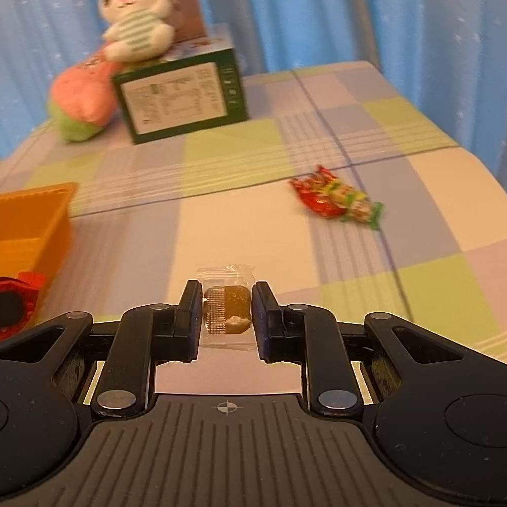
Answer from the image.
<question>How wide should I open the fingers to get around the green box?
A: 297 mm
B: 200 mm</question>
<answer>B</answer>
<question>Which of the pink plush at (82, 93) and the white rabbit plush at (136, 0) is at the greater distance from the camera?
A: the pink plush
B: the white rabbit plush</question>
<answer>A</answer>
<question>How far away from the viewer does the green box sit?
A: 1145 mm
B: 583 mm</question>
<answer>B</answer>
